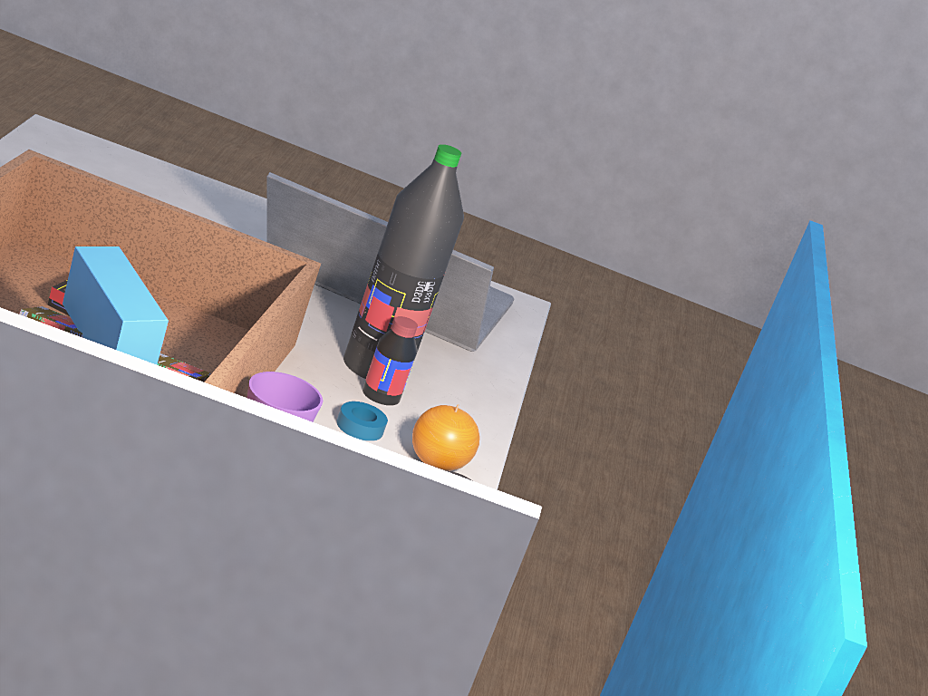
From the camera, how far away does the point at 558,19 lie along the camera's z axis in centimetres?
502.5

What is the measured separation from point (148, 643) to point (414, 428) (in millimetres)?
682

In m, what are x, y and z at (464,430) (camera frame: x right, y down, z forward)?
(0.001, 0.096, 2.060)

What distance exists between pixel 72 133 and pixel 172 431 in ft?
4.518

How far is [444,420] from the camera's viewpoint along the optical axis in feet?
6.756

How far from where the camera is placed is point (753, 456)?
2.306m

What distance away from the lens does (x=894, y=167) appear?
4.971 m

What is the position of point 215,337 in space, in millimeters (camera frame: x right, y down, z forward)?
(-311, -13, 2203)

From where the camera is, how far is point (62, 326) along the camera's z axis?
75.72 inches

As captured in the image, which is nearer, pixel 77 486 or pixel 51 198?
pixel 77 486

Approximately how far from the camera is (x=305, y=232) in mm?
2347

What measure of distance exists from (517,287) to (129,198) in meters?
2.758

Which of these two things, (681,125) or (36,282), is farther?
(681,125)

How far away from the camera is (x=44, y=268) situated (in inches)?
87.40

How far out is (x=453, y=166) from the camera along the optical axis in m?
2.147

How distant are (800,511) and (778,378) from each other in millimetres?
457

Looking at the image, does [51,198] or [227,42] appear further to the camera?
[227,42]
